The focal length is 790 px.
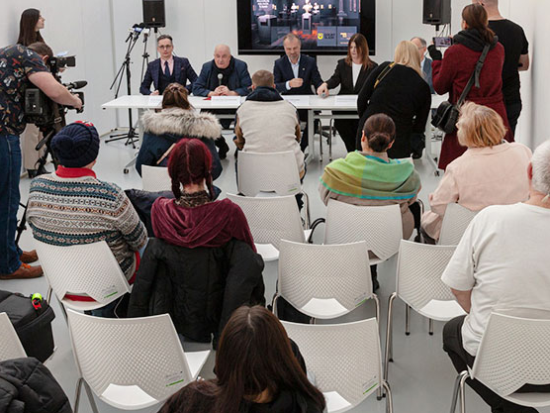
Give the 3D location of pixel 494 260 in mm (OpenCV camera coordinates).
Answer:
(754, 187, 2773)

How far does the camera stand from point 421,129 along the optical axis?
591 cm

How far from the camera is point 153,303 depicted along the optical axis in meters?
3.46

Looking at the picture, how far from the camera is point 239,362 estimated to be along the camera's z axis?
1.73 m

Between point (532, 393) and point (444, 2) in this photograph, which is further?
point (444, 2)

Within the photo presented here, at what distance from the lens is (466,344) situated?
296 cm

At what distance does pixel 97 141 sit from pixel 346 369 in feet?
5.68

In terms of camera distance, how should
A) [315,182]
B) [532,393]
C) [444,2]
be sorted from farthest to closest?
[444,2], [315,182], [532,393]

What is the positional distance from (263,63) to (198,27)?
1.02m

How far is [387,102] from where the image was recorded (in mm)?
5678

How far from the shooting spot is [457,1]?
33.6 feet

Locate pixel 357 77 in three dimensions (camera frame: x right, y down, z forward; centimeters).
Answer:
(87, -135, 835)

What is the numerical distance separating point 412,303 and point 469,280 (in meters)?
0.71

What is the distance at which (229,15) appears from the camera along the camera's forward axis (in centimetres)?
1060

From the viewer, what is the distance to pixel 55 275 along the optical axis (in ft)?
12.0

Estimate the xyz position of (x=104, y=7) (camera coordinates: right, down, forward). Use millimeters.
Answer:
(-2300, -2681, 10533)

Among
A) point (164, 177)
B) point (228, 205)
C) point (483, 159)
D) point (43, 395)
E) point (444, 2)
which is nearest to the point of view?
point (43, 395)

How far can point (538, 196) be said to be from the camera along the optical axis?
9.03ft

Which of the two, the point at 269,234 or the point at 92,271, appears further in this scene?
the point at 269,234

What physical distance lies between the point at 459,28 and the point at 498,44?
4953 millimetres

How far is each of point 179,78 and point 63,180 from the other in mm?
5314

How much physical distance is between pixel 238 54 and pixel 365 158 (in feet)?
21.7

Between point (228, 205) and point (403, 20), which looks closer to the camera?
point (228, 205)
